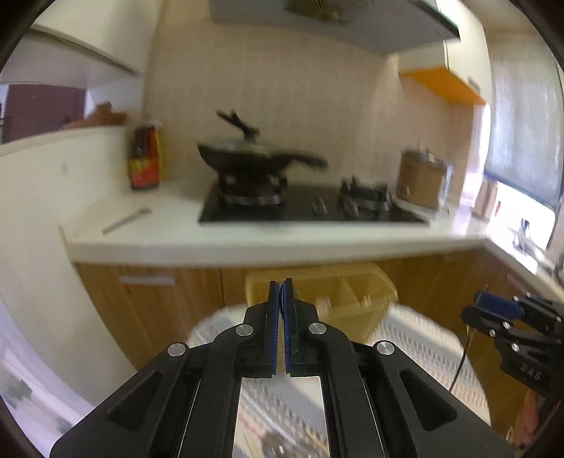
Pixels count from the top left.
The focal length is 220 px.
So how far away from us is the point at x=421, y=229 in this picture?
Roughly 56.4 cm from the viewpoint.

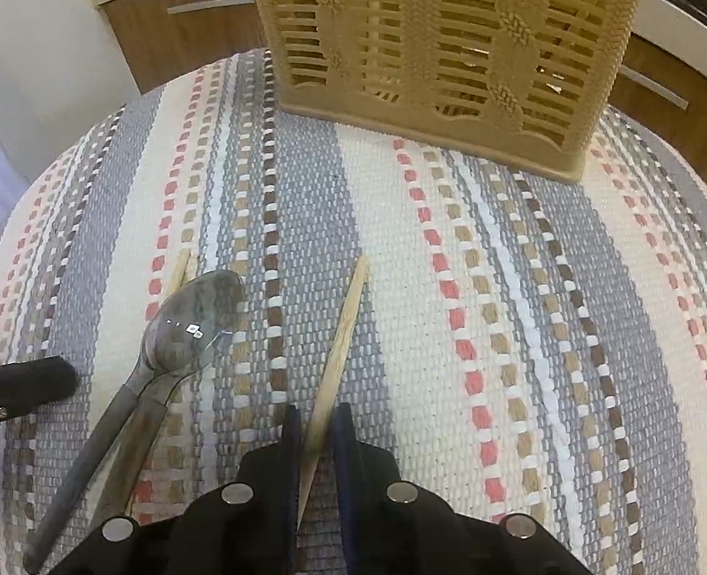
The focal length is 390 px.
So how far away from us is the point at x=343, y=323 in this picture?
Roughly 14.4 cm from the viewpoint.

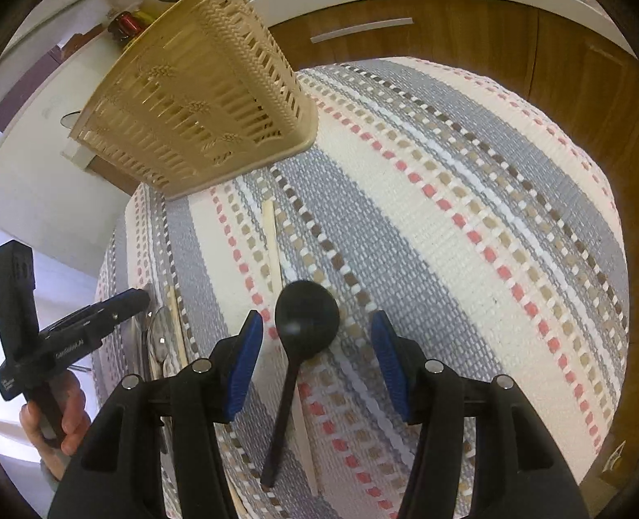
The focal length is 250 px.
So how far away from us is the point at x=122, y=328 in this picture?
Roughly 21.6 cm from the viewpoint.

